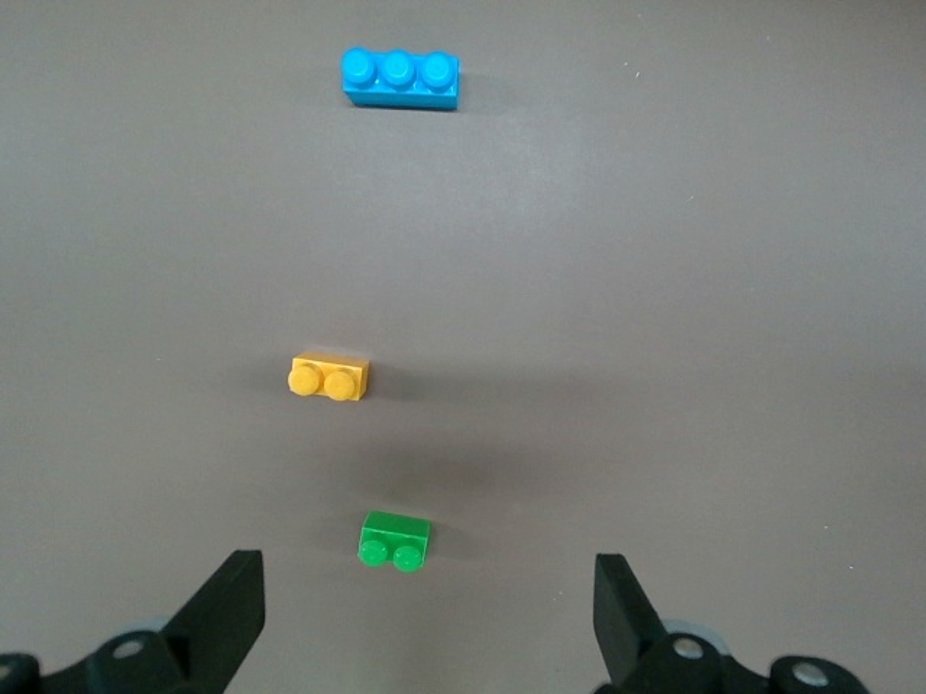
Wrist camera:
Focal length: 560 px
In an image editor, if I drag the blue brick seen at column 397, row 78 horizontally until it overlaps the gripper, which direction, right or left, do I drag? right
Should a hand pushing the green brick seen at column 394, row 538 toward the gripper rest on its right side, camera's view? no
